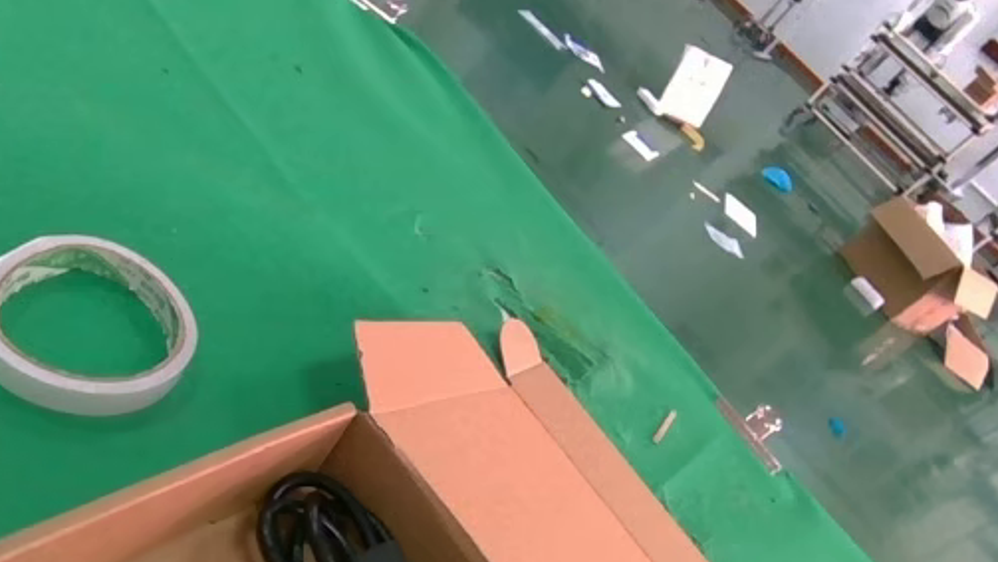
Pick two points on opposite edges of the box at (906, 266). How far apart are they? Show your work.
Actual size ≈ 60.7 cm
Edges: (865, 226), (957, 316)
Size in the image = √((957 - 865)² + (316 - 226)²) = 129 px
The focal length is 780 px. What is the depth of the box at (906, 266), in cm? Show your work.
Distance = focal length × actual size / size in the image = 780 × 60.7 / 129 = 367.0 cm
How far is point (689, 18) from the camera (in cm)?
582.2
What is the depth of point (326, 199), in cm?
51.4
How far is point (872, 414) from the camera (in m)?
3.172
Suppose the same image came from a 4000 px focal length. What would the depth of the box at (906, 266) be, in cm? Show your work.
Distance = focal length × actual size / size in the image = 4000 × 60.7 / 129 = 1882.2 cm
